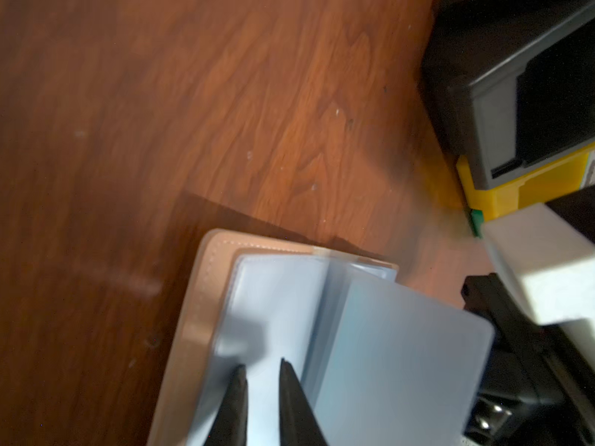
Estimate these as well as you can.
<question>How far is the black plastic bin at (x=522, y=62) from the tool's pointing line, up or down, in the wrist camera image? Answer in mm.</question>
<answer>100 mm up</answer>
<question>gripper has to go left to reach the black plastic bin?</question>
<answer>no</answer>
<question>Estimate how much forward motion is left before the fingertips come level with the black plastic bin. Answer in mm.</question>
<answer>74 mm</answer>
